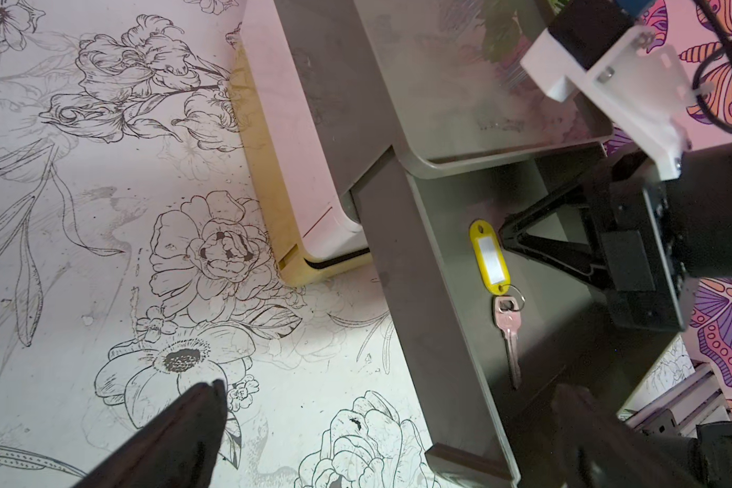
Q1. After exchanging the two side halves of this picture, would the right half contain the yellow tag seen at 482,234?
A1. no

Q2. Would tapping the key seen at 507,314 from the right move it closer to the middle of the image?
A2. yes

